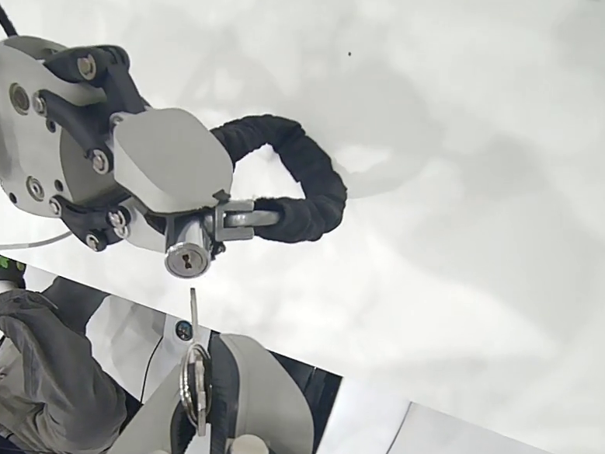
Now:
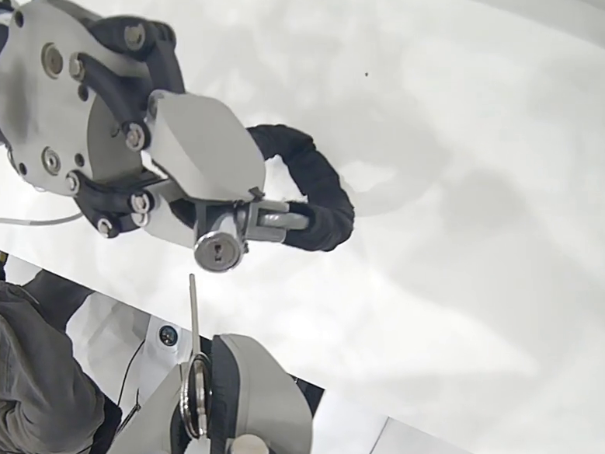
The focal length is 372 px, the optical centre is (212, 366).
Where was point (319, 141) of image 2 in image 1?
[308, 126]
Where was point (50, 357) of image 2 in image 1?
[70, 359]
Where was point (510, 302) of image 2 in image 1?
[521, 275]
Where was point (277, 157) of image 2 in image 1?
[267, 146]
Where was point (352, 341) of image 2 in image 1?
[361, 326]
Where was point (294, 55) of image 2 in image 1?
[279, 42]
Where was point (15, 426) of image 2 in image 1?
[45, 427]
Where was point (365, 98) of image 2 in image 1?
[353, 78]
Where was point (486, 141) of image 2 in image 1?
[482, 110]
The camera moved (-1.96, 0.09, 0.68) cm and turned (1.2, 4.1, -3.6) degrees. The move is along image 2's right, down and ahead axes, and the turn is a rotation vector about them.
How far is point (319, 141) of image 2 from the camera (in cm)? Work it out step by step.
In image 1: (308, 126)
Lens distortion: too large to triangulate
Depth by eye ≈ 34.0 cm
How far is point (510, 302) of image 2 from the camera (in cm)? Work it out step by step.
In image 1: (521, 275)
Lens distortion: too large to triangulate
Depth by eye ≈ 33.3 cm
